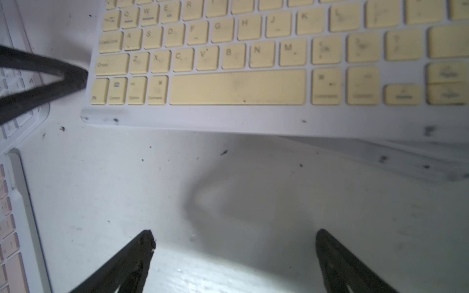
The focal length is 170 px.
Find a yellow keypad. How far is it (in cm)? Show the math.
Pixel: (326, 95)
Edge pixels: (326, 104), (327, 68)
Span in the image = sqrt((327 - 326)^2 + (104 - 68)^2) = 36 px
Real span: about 1.8 cm
Distance from the camera = focal length * real span / span in the image = 170 * 1.8 / 36 = 8.5 cm
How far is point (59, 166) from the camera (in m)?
0.148
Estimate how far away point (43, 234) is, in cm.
14.2
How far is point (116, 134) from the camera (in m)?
0.138
